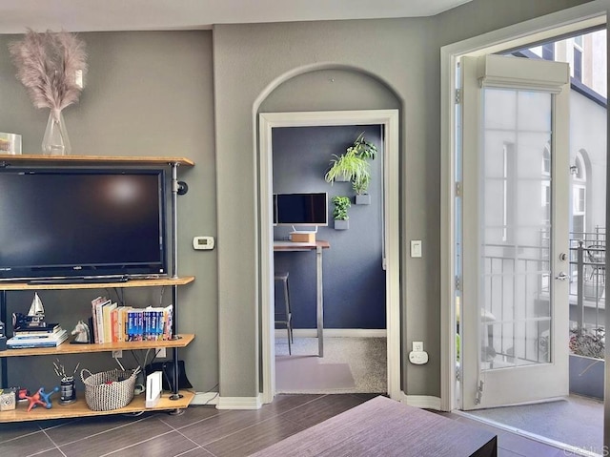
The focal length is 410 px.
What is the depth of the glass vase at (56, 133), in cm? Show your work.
Opposite edges: (52, 111), (52, 155)
Physical size ≈ 29.6 cm
Size in pixels = 155 - 111 = 44 px
Distance from the camera = focal length · physical size / size in pixels = 410 · 29.6 / 44 = 275.8 cm
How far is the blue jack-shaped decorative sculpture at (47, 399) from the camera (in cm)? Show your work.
Opposite edges: (58, 386), (46, 408)
Physical size ≈ 16.3 cm
Size in pixels = √((58 - 46)² + (408 - 386)²) = 25 px
Distance from the camera = focal length · physical size / size in pixels = 410 · 16.3 / 25 = 267.3 cm
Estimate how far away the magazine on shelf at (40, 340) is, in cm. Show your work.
Opposite edges: (6, 343), (68, 336)
Physical size ≈ 39.7 cm
Size in pixels = √((68 - 6)² + (343 - 336)²) = 62 px
Distance from the camera = focal length · physical size / size in pixels = 410 · 39.7 / 62 = 262.5 cm
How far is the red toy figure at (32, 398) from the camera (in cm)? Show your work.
Opposite edges: (19, 390), (46, 407)
Physical size ≈ 21.4 cm
Size in pixels = √((46 - 19)² + (407 - 390)²) = 32 px
Distance from the camera = focal length · physical size / size in pixels = 410 · 21.4 / 32 = 274.2 cm
